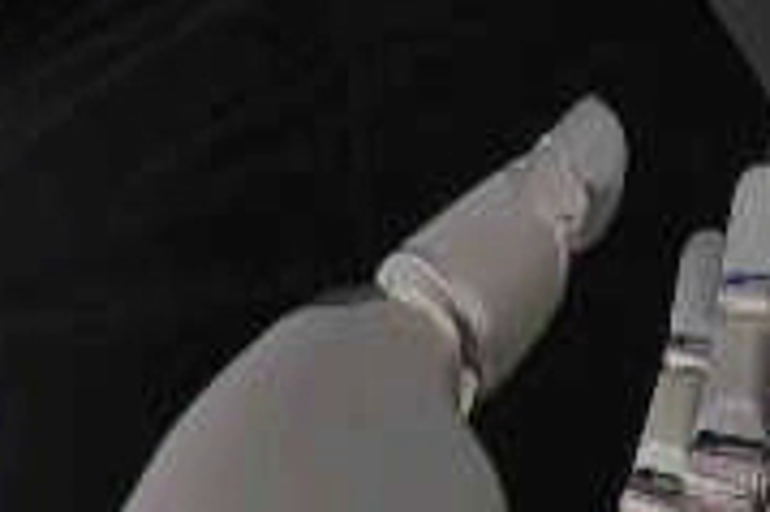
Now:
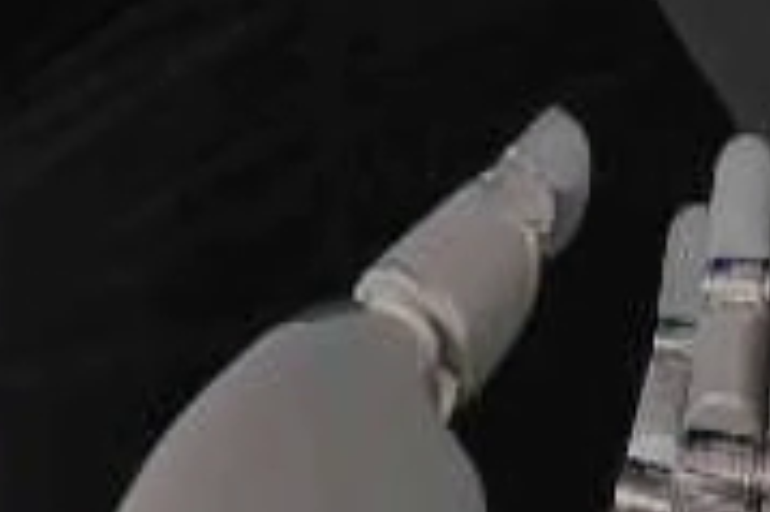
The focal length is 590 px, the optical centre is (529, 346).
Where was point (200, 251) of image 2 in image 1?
[223, 203]
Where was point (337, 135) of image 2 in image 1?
[363, 91]
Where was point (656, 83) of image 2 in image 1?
[686, 53]
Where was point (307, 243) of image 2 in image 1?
[331, 198]
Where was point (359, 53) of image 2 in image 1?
[387, 10]
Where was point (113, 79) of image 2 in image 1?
[139, 30]
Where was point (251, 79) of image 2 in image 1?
[277, 33]
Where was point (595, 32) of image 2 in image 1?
out of view
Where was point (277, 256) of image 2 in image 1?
[300, 210]
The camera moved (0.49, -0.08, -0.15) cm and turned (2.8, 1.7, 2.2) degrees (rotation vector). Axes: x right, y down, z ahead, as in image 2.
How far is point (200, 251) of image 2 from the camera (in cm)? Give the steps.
In image 1: (223, 203)
Lens distortion: too large to triangulate
Depth by eye ≈ 85.2 cm
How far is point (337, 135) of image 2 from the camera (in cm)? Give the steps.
In image 1: (363, 91)
Lens distortion: too large to triangulate
Depth by eye ≈ 91.2 cm
